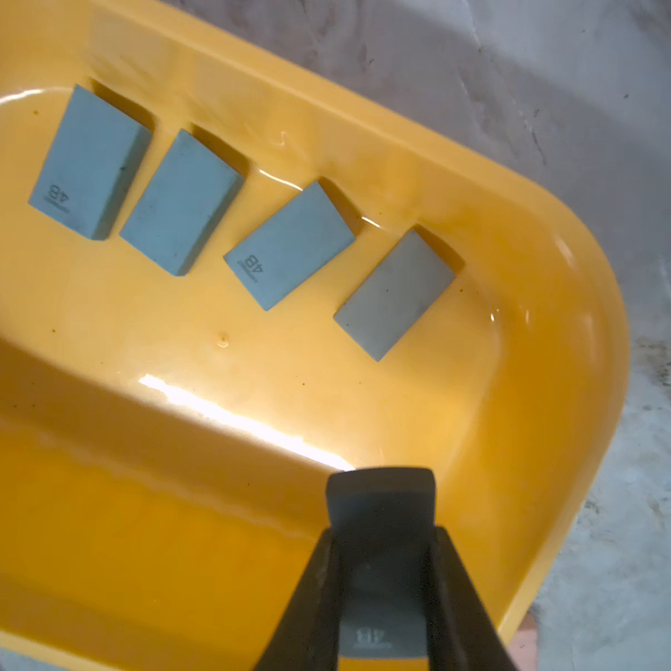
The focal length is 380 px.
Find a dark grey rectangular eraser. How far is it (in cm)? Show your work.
Pixel: (412, 275)
Edge pixels: (354, 339), (434, 252)
Size in pixels = sqrt((434 - 354)^2 + (339 - 252)^2) = 118 px
Physical size ≈ 4.4 cm
Depth = focal length * physical size / size in pixels = 380 * 4.4 / 118 = 14.2 cm
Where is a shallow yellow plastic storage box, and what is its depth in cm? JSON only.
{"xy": [107, 427], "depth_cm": 16.3}
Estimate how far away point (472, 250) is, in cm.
14.4
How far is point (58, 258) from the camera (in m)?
0.15
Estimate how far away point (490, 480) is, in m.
0.14
